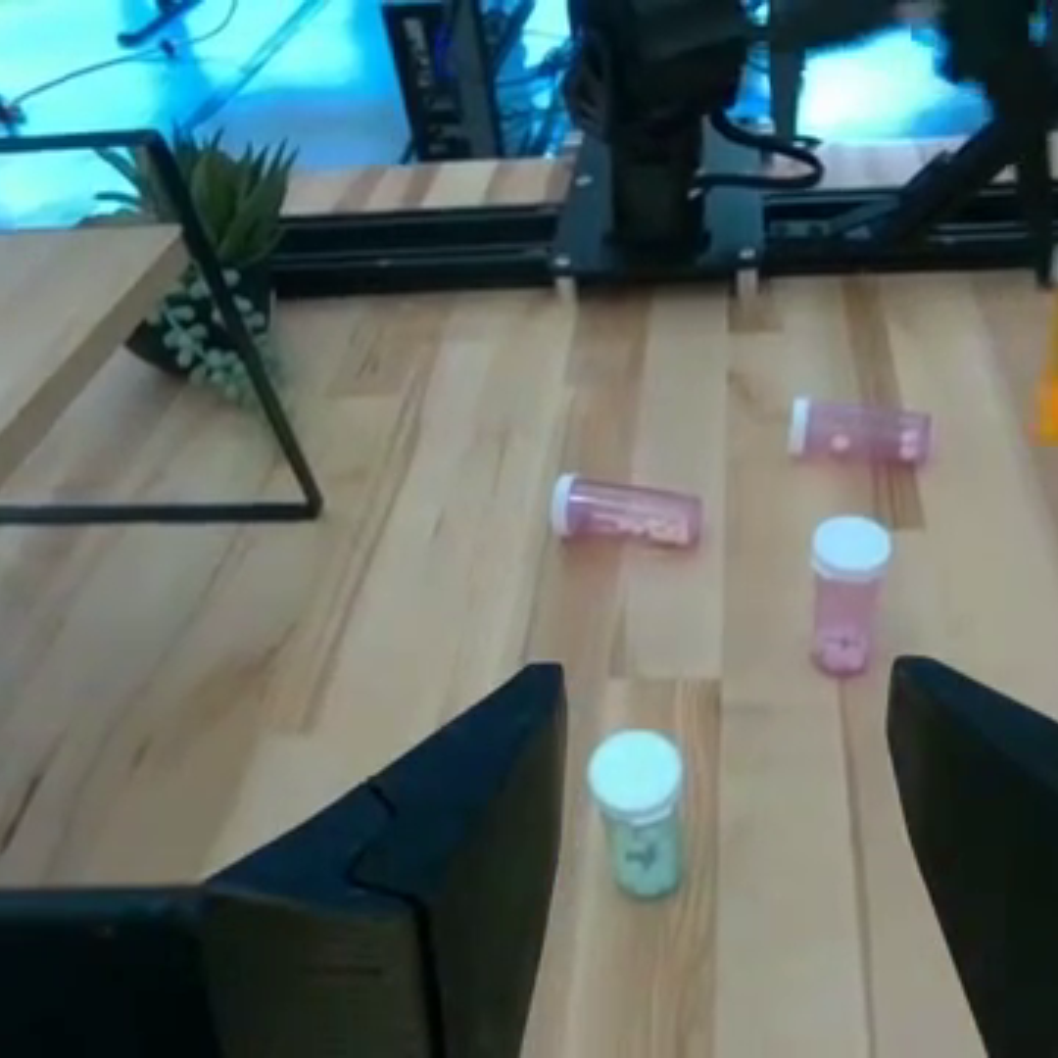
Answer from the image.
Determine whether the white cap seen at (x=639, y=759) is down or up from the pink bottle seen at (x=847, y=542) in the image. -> Down.
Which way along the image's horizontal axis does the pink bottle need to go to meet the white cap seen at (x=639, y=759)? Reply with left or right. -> Left.
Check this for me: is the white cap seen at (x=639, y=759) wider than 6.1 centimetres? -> No.
